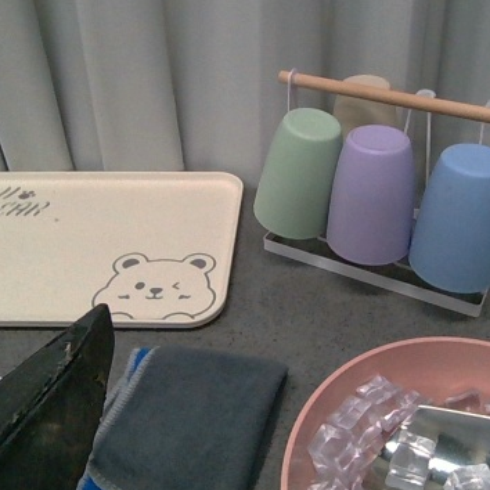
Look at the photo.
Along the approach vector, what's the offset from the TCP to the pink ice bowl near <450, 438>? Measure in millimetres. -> approximately 126 mm
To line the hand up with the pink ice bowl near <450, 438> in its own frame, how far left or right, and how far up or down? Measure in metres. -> right by 0.087 m / down by 0.207 m
